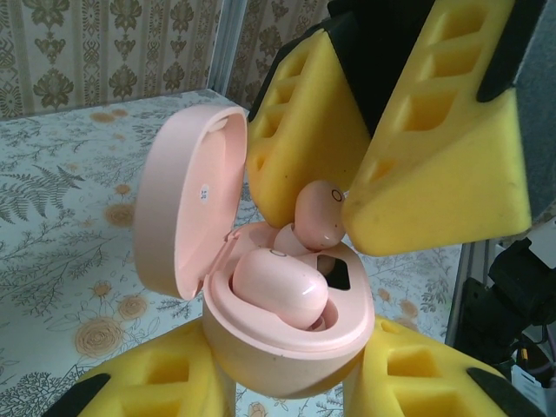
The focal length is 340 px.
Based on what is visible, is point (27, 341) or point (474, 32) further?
point (27, 341)

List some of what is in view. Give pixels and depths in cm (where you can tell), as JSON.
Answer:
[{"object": "raised lid", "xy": [187, 204]}, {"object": "charging case", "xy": [287, 343], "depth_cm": 6.1}]

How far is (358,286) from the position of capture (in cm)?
8.2

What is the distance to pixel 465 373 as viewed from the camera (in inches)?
2.39

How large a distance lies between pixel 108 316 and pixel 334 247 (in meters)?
0.312

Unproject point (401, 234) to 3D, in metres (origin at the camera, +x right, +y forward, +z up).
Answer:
(0.026, 0.074, -0.006)

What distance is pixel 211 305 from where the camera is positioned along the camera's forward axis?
0.069 meters

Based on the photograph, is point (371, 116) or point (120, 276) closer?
point (371, 116)

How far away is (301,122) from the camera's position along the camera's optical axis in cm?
10.5

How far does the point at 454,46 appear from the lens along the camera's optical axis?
0.071 m

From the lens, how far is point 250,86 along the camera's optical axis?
0.903 m

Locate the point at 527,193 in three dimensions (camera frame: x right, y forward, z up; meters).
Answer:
(0.051, 0.069, 0.003)

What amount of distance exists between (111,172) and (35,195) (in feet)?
0.347

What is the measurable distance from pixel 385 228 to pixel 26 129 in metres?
0.619

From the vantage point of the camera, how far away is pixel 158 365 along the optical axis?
2.67 inches

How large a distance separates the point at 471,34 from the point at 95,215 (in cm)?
45.2

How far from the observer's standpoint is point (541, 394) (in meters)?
0.432

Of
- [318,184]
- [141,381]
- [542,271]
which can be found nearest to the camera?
[141,381]
